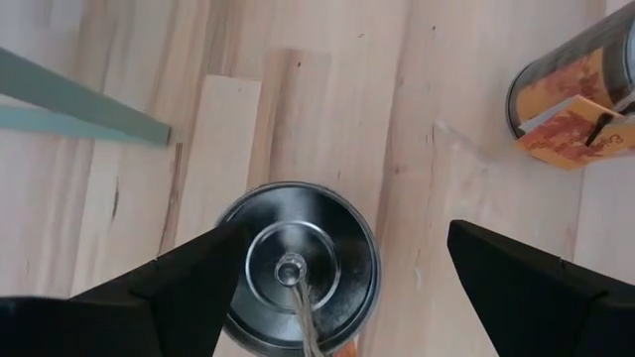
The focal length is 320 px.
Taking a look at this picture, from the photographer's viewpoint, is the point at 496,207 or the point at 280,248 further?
the point at 496,207

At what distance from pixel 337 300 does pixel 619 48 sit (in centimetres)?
16.3

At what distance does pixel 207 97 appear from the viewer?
22.5 centimetres

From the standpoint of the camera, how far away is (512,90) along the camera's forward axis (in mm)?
217

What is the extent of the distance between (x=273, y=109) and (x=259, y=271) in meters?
0.127

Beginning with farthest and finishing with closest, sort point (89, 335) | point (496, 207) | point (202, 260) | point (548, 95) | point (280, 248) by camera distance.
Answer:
point (496, 207), point (548, 95), point (280, 248), point (202, 260), point (89, 335)

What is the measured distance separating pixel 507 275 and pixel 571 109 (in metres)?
0.122

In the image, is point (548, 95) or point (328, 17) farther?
point (328, 17)

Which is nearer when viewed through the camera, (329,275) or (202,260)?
(202,260)

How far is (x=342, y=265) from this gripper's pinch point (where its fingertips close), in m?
0.030

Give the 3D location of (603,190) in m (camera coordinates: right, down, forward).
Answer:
(0.195, 0.006, 0.219)

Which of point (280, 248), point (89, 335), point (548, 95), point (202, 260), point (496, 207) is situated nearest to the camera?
point (89, 335)

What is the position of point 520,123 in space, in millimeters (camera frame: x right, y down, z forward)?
(130, -38, 207)

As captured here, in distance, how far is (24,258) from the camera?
8.78 inches

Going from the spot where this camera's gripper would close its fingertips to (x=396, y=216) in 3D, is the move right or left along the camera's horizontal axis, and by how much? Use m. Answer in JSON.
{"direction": "right", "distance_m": 0.042}

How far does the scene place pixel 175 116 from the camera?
225mm

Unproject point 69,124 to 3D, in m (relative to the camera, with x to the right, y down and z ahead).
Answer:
(-0.178, -0.041, 0.226)

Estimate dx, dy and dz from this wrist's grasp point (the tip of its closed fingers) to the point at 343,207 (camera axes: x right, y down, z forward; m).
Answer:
(0.000, -0.008, 0.024)

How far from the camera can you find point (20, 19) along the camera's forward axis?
0.230 meters

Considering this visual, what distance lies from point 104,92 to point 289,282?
7.90 inches

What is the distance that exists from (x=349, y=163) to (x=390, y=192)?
0.114 feet

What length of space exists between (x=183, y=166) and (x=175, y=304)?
0.575ft

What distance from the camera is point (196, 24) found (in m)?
0.227

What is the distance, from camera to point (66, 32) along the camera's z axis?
22.9 centimetres

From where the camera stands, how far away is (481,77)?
0.730ft

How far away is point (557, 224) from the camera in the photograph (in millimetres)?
219

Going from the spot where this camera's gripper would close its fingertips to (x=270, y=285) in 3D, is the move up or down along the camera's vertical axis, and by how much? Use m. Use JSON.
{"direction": "down", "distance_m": 0.024}
